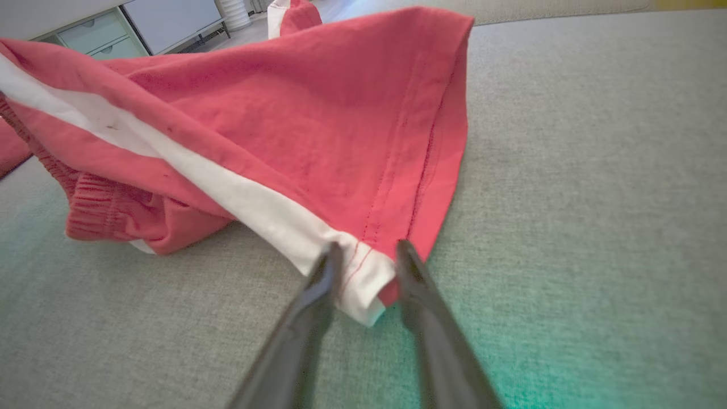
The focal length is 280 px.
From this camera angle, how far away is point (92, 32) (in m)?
1.52

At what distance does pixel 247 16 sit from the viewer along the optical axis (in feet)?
8.88

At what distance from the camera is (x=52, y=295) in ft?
0.48

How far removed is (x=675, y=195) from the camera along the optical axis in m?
0.10

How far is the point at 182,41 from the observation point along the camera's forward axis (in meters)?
2.05

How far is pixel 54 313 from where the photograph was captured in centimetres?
13.8

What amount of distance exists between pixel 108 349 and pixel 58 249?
0.352ft

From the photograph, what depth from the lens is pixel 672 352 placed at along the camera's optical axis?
0.232ft

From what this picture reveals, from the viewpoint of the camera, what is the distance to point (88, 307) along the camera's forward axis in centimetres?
13.3

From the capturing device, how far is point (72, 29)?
1.44 m

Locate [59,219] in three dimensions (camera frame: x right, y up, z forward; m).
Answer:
(-0.220, 0.005, 0.192)

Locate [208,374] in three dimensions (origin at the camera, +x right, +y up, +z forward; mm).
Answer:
(-53, -51, 94)

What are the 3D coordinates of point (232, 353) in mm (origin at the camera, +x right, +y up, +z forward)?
(-46, -44, 97)
